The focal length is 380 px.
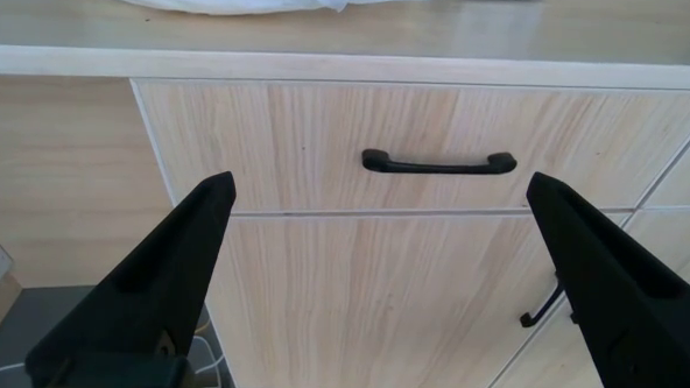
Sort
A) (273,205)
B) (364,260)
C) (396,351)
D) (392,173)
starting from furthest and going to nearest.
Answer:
(396,351) → (364,260) → (273,205) → (392,173)

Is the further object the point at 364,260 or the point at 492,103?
the point at 364,260

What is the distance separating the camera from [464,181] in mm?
315

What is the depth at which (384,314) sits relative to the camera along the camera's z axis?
456mm

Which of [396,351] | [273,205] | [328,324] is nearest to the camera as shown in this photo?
[273,205]

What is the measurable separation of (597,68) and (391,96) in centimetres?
13.8

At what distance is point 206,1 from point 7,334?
4.196 feet

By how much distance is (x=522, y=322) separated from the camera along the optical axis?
19.04 inches

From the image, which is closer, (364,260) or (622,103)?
(622,103)

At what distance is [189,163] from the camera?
11.39 inches

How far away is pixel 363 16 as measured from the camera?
28.4 cm

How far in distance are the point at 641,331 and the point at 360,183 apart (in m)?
0.242

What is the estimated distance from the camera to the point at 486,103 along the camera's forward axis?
266 mm

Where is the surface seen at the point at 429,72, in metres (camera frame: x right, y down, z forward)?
(0.055, -0.078, 0.246)

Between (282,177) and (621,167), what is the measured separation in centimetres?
28.4

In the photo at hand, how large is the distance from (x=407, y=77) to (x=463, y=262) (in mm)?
223

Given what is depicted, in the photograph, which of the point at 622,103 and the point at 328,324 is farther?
the point at 328,324

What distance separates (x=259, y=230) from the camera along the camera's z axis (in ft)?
1.125

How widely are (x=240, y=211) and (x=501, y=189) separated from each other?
0.223 meters

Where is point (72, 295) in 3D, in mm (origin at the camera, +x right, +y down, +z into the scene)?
(-808, 302, 1156)

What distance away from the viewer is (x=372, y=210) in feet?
1.095

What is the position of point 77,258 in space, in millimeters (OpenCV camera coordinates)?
(-752, 181, 1095)

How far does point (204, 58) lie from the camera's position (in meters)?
0.235
